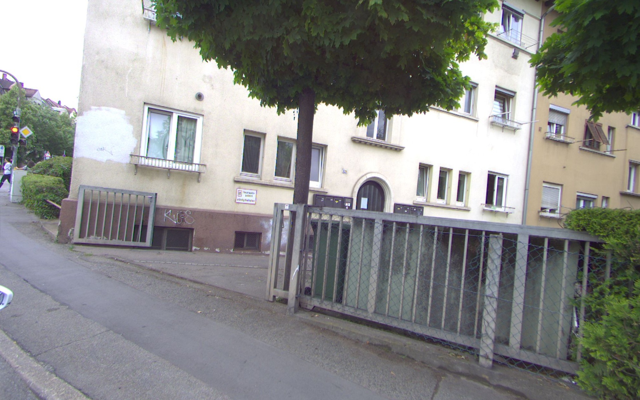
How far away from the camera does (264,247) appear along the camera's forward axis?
8.14 m

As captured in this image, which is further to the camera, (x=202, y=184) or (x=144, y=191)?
(x=202, y=184)

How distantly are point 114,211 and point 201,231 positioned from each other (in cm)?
173

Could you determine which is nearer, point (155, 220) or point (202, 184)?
point (155, 220)

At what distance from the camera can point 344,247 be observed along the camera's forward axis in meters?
3.91

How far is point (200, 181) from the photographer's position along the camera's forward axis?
7549 millimetres

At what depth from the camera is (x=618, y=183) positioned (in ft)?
47.8

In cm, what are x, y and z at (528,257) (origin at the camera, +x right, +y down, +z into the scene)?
(176, 40, 279)

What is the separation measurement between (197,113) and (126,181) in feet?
6.82

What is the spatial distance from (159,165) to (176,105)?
1.34 meters

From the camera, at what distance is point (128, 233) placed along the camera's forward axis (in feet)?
22.6

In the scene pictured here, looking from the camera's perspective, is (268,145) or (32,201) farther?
(32,201)

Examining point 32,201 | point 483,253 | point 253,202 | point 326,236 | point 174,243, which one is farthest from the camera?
point 32,201

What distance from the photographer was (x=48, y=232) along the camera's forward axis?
22.4ft

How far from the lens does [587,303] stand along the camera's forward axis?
260 centimetres

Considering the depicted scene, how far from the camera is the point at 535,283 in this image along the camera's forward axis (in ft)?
9.45

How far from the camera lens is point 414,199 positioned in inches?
402

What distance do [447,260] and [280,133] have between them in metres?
6.04

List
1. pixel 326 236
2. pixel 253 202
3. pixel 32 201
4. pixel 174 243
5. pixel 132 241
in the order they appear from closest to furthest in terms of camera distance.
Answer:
pixel 326 236 → pixel 132 241 → pixel 174 243 → pixel 253 202 → pixel 32 201

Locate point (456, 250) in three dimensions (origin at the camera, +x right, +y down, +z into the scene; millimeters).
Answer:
(1323, 394, 3215)

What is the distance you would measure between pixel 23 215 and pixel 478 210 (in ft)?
44.7

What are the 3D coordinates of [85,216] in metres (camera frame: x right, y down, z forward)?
(-4.70, 0.14, 6.56)

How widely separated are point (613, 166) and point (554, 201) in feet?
12.9
